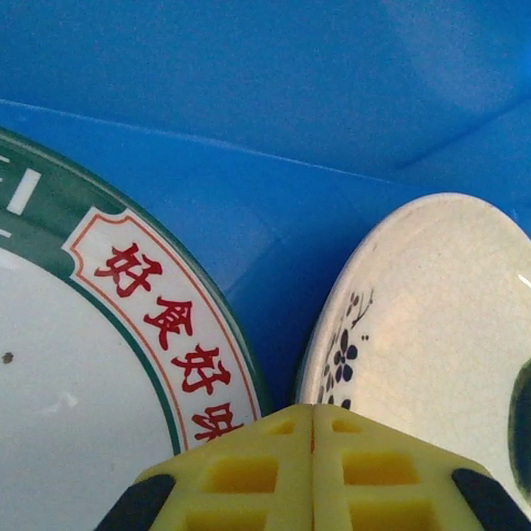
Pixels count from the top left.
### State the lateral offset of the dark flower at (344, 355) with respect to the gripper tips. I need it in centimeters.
Right: 1.0 cm

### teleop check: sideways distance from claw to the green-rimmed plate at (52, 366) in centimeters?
Left: 6.0 cm

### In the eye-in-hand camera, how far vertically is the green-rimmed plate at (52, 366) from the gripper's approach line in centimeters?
Up: 0.8 cm

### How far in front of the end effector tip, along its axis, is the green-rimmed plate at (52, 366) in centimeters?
1.0 cm

